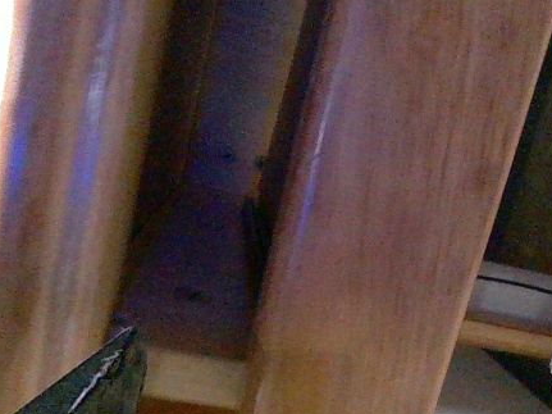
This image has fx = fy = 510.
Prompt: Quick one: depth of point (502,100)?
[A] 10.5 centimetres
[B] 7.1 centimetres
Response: A

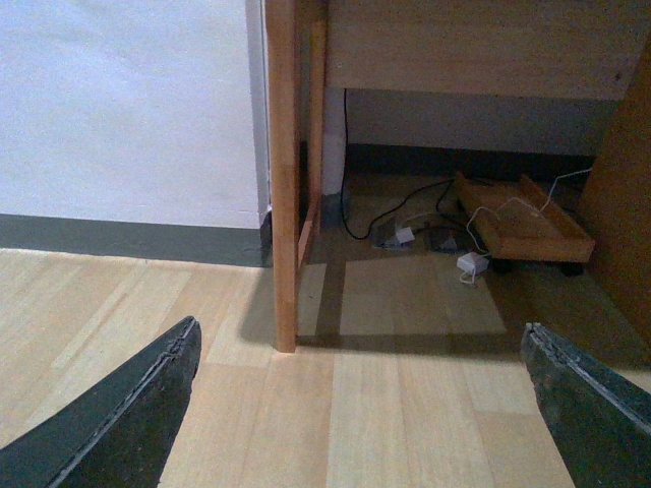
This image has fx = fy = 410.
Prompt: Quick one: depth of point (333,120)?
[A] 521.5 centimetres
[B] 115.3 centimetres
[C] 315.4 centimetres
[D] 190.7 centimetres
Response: B

